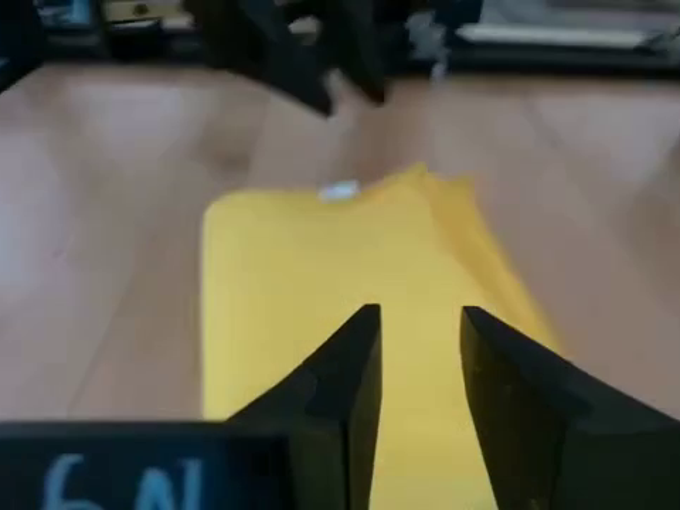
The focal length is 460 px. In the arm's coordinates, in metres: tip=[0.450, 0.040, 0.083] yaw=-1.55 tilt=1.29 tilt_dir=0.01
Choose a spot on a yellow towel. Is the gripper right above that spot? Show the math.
Yellow towel: at (309, 257)
Going straight down, the gripper lands at: (402, 502)
Offset right in the image ≈ -0.048 m
Offset up in the image ≈ 0.123 m
Image right, in the arm's axes = (cos(yaw), sin(yaw)) = (cos(-1.55), sin(-1.55)) = (0.021, -1.000)
Image up, in the arm's axes = (-sin(yaw), cos(yaw)) = (1.000, 0.021)
Move = offset right × image right + offset up × image up = -0.048 × (0.021, -1.000) + 0.123 × (1.000, 0.021) = (0.122, 0.051) m
Goal = tip + move = (0.450, 0.040) + (0.122, 0.051) = (0.572, 0.091) m
Length of the move = √(0.122² + 0.051²) = 0.132 m
Lined up (within 0.02 m)? 0.132 ≥ 0.02, so no
